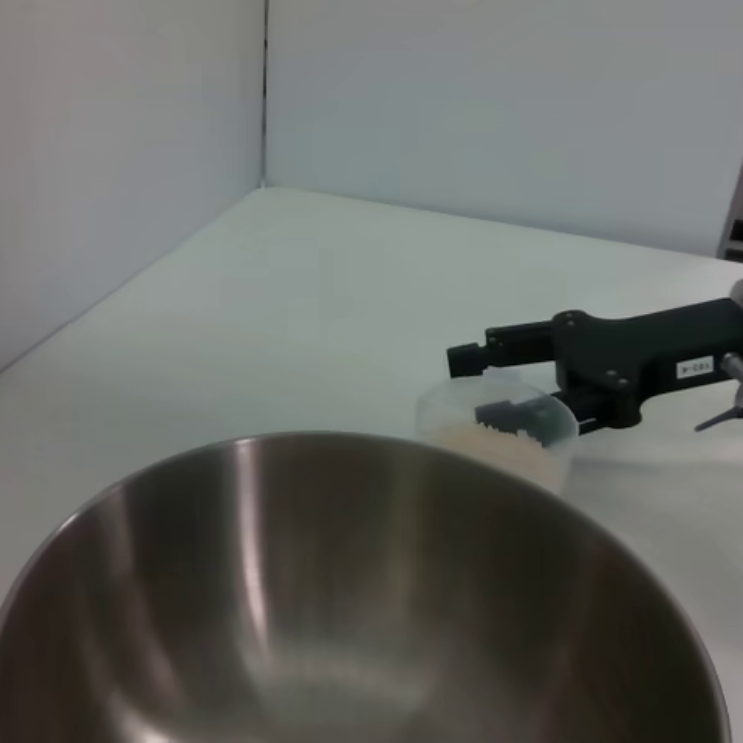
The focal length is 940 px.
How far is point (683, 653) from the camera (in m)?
0.291
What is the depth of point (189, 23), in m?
0.692
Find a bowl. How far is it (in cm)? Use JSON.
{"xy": [364, 602], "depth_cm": 39.6}
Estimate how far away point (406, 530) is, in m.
0.389
